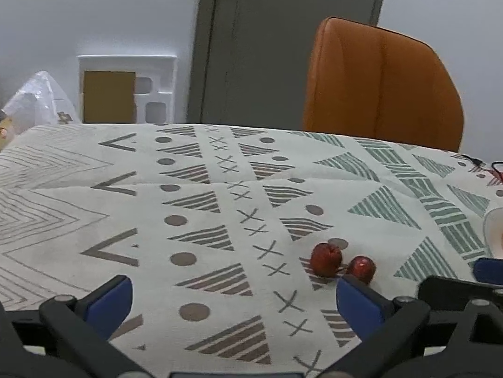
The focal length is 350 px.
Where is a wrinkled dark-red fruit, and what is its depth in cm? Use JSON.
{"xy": [325, 259], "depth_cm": 24.2}
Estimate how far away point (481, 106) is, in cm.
95.3
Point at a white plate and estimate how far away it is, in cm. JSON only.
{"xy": [496, 216], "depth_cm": 29.5}
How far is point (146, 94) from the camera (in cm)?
154.7
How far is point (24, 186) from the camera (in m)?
0.285
